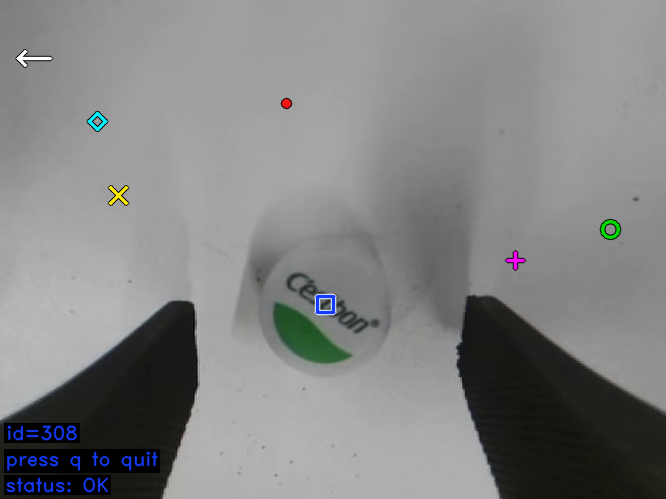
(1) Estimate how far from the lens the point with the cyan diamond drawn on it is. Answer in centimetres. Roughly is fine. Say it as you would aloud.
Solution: Thirteen centimetres
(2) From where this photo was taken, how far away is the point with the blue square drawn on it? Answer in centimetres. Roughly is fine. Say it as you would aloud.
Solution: Eleven centimetres
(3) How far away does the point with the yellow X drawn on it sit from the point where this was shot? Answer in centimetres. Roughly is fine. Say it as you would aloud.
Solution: Thirteen centimetres
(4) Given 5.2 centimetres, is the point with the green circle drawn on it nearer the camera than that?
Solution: No
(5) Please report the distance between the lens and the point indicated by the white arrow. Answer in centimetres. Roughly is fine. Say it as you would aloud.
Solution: Thirteen centimetres
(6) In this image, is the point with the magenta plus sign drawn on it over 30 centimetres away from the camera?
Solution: No
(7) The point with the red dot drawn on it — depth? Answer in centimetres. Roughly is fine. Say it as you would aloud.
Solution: Twelve centimetres
